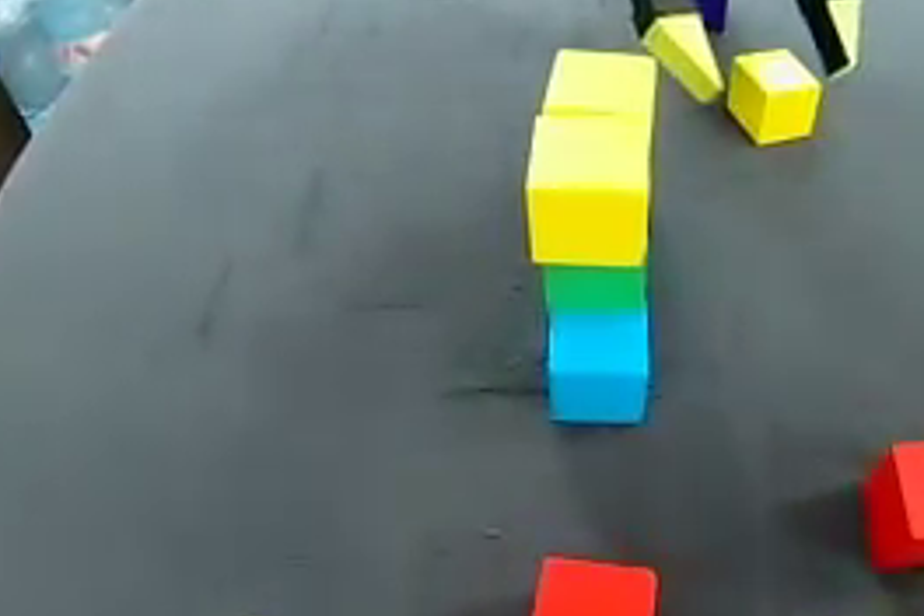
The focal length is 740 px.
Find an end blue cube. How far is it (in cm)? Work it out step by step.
Location: (596, 348)
Edge pixels: (598, 313), (598, 421)
Apparent size = 421 − 313 = 108 px
Actual size ≈ 3.5 cm
Depth = focal length × actual size ÷ apparent size = 740 × 3.5 ÷ 108 = 24.0 cm
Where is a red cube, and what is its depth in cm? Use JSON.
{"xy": [596, 610], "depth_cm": 18.1}
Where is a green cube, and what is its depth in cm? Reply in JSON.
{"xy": [572, 285], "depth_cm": 21.6}
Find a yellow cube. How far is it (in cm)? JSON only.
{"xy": [775, 92], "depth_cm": 28.9}
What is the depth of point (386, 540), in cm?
22.4
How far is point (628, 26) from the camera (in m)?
0.370
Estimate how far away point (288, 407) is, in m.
0.251
